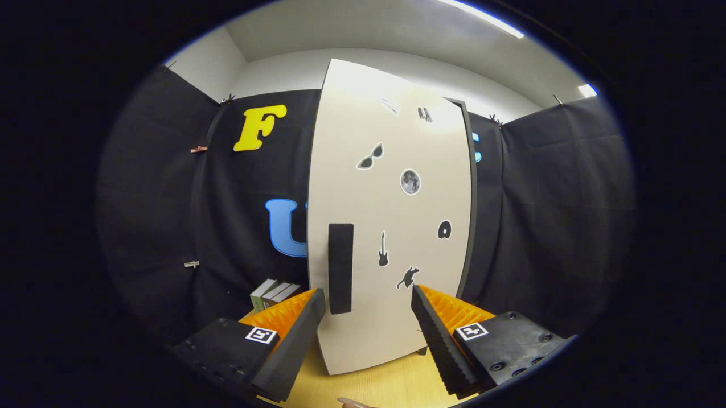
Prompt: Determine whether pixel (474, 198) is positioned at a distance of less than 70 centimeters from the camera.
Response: yep

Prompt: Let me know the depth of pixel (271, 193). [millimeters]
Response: 762

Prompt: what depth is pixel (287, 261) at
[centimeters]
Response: 76.6

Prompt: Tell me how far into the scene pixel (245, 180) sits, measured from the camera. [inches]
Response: 29.5

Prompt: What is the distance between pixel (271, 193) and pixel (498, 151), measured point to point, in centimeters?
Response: 132.1

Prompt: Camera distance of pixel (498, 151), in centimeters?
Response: 91.7

